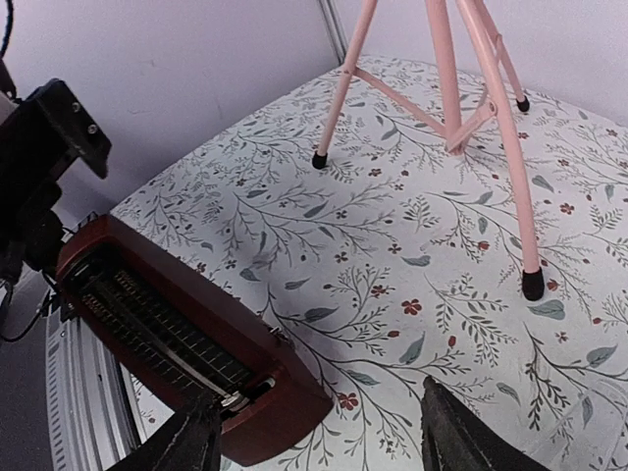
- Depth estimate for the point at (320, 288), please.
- Roughly 31.9 cm.
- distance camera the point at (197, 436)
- Roughly 6.6 cm.
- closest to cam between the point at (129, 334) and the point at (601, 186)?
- The point at (129, 334).
